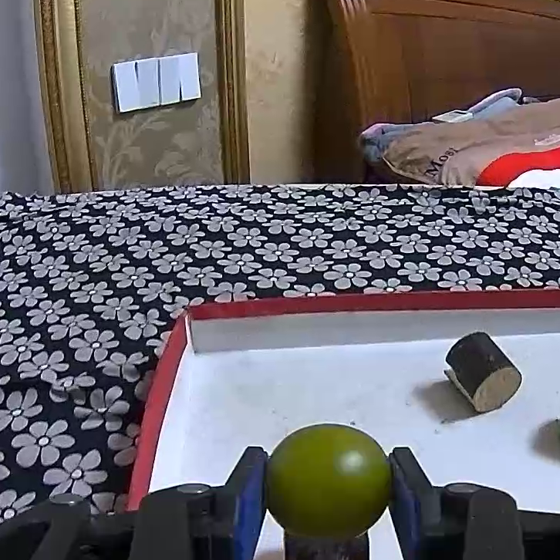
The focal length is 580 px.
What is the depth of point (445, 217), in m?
0.597
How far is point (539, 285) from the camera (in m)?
0.472
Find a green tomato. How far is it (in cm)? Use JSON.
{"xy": [331, 479], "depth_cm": 13.4}
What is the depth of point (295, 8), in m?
1.147
